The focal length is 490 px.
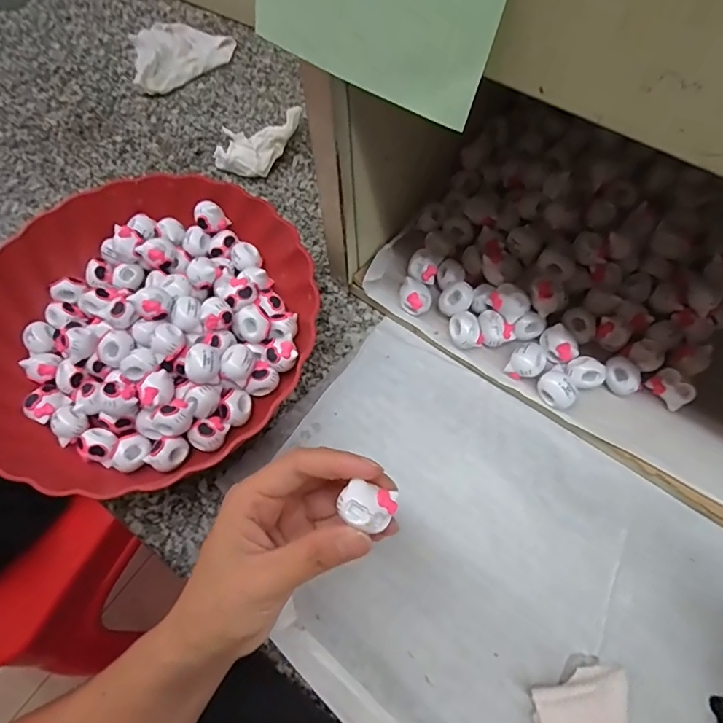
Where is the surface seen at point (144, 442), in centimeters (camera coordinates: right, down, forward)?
(-14.6, 5.5, 32.8)

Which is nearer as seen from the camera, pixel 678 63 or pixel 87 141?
pixel 678 63

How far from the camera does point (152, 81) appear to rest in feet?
1.70

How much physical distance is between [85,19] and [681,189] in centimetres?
69.2

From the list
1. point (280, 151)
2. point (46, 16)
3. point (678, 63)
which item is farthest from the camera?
point (46, 16)

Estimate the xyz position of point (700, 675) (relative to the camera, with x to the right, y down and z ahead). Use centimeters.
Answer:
(18.8, 17.4, 27.1)

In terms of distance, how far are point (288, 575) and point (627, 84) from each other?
0.728 ft

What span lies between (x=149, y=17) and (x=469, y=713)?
2.512 ft

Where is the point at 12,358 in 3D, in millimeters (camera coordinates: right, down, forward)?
(-251, -2, 351)

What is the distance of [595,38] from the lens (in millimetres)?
145

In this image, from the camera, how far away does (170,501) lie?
0.33 m

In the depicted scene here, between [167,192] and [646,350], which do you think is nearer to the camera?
[646,350]

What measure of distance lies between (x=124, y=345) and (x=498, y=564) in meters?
0.28

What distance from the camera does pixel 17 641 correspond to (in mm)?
532

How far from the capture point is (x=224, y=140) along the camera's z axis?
0.48 m

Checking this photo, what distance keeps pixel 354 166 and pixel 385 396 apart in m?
0.16

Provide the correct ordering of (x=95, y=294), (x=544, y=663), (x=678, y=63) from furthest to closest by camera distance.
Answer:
(x=95, y=294) > (x=544, y=663) > (x=678, y=63)

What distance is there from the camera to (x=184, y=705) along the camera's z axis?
25.4 centimetres

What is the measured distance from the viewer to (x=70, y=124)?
512 millimetres

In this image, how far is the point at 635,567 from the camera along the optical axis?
11.63 inches

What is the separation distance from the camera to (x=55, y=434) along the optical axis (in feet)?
1.09

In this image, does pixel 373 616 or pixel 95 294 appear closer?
pixel 373 616

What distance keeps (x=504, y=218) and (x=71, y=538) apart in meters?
0.58
